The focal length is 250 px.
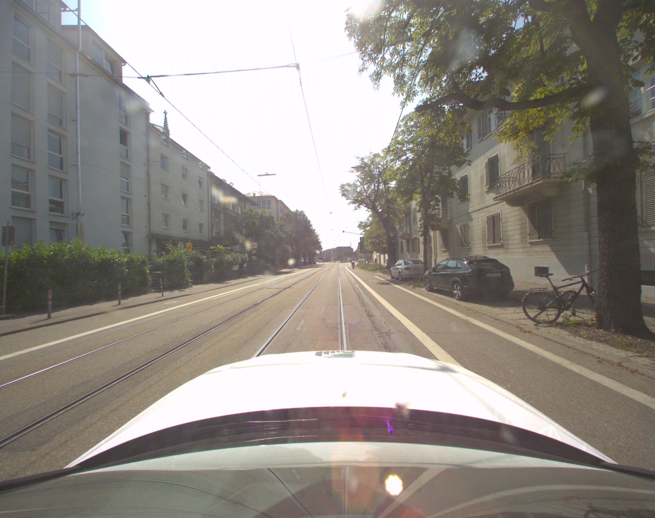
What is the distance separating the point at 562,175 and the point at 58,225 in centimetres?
2351

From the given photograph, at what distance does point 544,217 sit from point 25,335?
59.0 ft

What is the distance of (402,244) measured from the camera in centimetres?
3430

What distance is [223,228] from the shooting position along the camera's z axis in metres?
36.4

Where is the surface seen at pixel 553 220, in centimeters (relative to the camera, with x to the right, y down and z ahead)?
(949, -155, 1049)

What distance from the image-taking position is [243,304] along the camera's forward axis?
29.4ft

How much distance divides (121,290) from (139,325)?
8.02 meters

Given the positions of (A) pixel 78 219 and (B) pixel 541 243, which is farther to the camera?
(A) pixel 78 219

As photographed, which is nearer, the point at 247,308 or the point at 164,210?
the point at 247,308

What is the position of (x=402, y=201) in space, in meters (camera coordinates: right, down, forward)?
(4.42, -3.47, 15.31)

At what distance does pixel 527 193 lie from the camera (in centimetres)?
1166

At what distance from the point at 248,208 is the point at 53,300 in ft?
135

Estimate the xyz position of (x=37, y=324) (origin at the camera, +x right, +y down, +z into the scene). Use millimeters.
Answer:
(-8417, 1877, 6992)

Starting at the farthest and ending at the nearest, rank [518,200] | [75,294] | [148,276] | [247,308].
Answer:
[148,276] → [518,200] → [75,294] → [247,308]

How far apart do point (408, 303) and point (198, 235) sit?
2860 centimetres

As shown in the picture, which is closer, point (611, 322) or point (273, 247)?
point (611, 322)

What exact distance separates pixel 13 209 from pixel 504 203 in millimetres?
26022

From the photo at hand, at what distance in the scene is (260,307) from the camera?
816 cm

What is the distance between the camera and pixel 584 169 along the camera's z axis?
440cm

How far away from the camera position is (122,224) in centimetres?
1939

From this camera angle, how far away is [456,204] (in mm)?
18931

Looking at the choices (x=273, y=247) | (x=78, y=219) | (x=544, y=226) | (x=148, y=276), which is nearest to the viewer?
(x=544, y=226)

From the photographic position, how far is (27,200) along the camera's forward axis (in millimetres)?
13540
